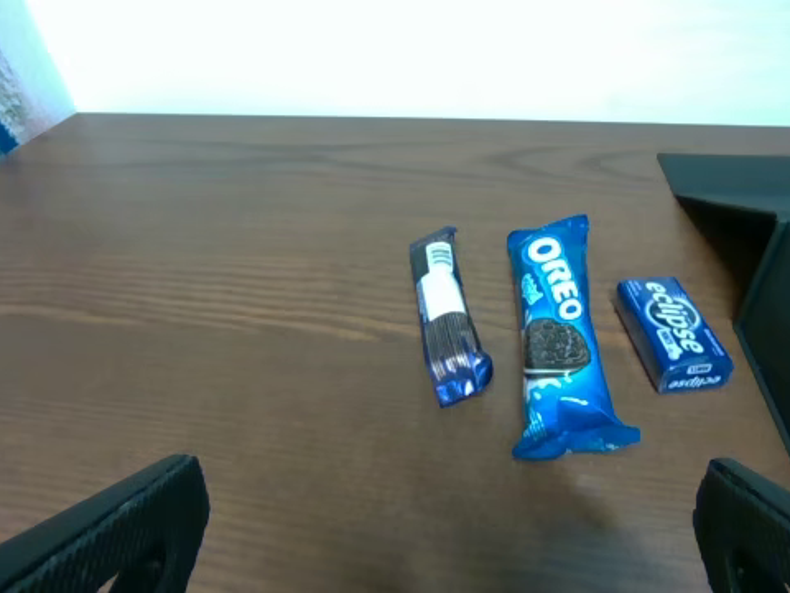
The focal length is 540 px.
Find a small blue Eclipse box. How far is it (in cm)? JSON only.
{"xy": [685, 359], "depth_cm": 28.6}
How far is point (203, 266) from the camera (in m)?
0.401
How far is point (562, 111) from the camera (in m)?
0.595
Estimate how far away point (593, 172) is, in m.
0.495
